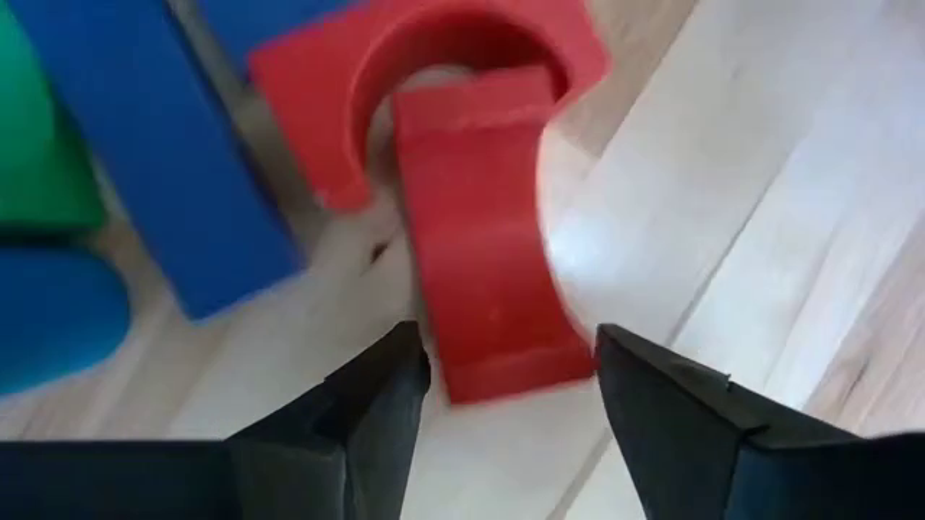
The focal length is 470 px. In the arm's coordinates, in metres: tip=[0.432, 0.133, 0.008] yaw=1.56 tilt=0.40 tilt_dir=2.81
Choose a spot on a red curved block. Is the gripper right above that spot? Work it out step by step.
Red curved block: pixel (512, 347)
Spot straight below the gripper: (516, 344)
Offset right in the picture ≈ -0.002 m
Offset up in the picture ≈ 0.001 m
Picture right, in the arm's axes = (cos(yaw), sin(yaw)) = (cos(1.56), sin(1.56)) = (0.011, 1.000)
Picture up, in the arm's axes = (-sin(yaw), cos(yaw)) = (-1.000, 0.011)
Move = offset right · picture right + offset up · picture up = -0.002 · (0.011, 1.000) + 0.001 · (-1.000, 0.011) = (-0.001, -0.002) m
Goal = tip + move = (0.432, 0.133) + (-0.001, -0.002) = (0.431, 0.131) m
Distance to move = √((-0.001)² + (-0.002)²) = 0.002 m
Lined up (within 0.02 m)? 0.002 < 0.02, so yes
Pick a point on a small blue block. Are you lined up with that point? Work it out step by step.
Small blue block: pixel (136, 94)
Spot straight below the gripper: (516, 344)
Offset right in the picture ≈ -0.078 m
Offset up in the picture ≈ 0.051 m
Picture right, in the arm's axes = (cos(yaw), sin(yaw)) = (cos(1.56), sin(1.56)) = (0.011, 1.000)
Picture up, in the arm's axes = (-sin(yaw), cos(yaw)) = (-1.000, 0.011)
Move = offset right · picture right + offset up · picture up = -0.078 · (0.011, 1.000) + 0.051 · (-1.000, 0.011) = (-0.052, -0.077) m
Goal = tip + move = (0.432, 0.133) + (-0.052, -0.077) = (0.380, 0.056) m
Distance to move = √((-0.052)² + (-0.077)²) = 0.093 m
Lined up (within 0.02 m)? 0.093 ≥ 0.02, so no
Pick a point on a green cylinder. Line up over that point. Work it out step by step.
Green cylinder: pixel (49, 194)
Spot straight below the gripper: (516, 344)
Offset right in the picture ≈ -0.092 m
Offset up in the picture ≈ 0.032 m
Picture right, in the arm's axes = (cos(yaw), sin(yaw)) = (cos(1.56), sin(1.56)) = (0.011, 1.000)
Picture up, in the arm's axes = (-sin(yaw), cos(yaw)) = (-1.000, 0.011)
Move = offset right · picture right + offset up · picture up = -0.092 · (0.011, 1.000) + 0.032 · (-1.000, 0.011) = (-0.033, -0.092) m
Goal = tip + move = (0.432, 0.133) + (-0.033, -0.092) = (0.399, 0.041) m
Distance to move = √((-0.033)² + (-0.092)²) = 0.098 m
Already lined up (within 0.02 m)? 0.098 ≥ 0.02, so no
